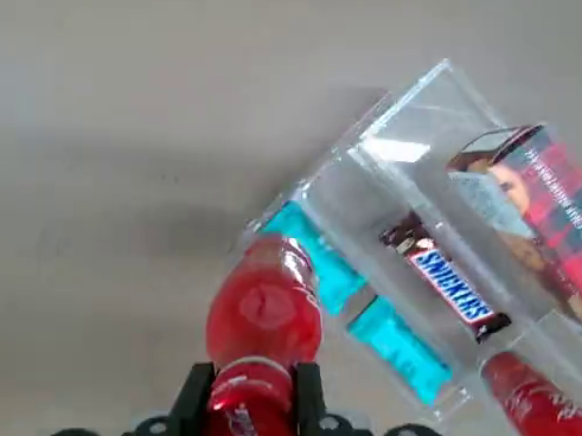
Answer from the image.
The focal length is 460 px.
**Which is closest to the camera between the bottle at [260, 332] and point [104, 116]?**
bottle at [260, 332]

**Report the depth value at point [294, 391]. I need it in cm.**
13.4

**What's the z-distance of point [244, 142] from the camera? I need it in cm.**
49.6

**Can you tell how much farther the camera is from point [415, 397] than from point [244, 316]? I need it in cm.**
36.4

**Between the bottle at [260, 332] and point [294, 391], how far is it? I need it in cm.**
3.3

**How far from the camera would you say point [391, 421] is? I need it in cm.**
54.3

**If I'm looking through this camera, how far away is point [555, 68]? I need it in cm.**
47.7

**Judging from the image, how far is point [555, 68] from point [391, 421]? I need it in cm.**
43.1

